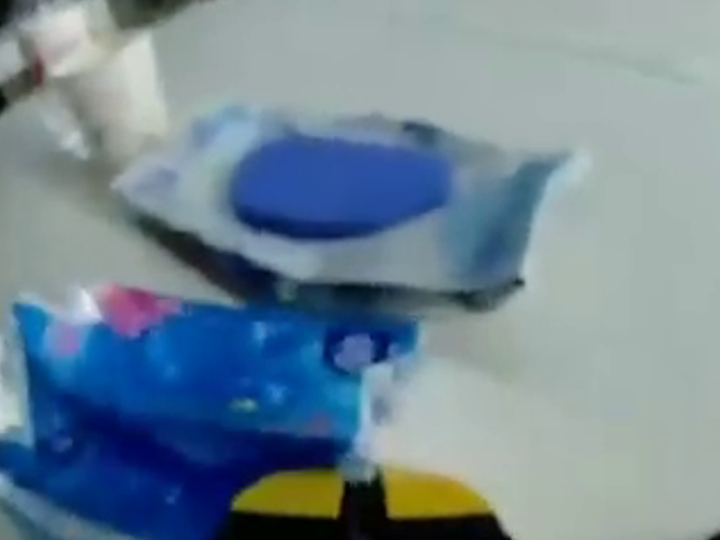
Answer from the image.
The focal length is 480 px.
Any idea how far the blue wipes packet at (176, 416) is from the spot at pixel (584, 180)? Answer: 20.0 cm.
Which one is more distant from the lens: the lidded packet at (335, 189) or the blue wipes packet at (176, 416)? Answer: The lidded packet.
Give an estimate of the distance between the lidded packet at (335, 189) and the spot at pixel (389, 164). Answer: 2.9 cm.
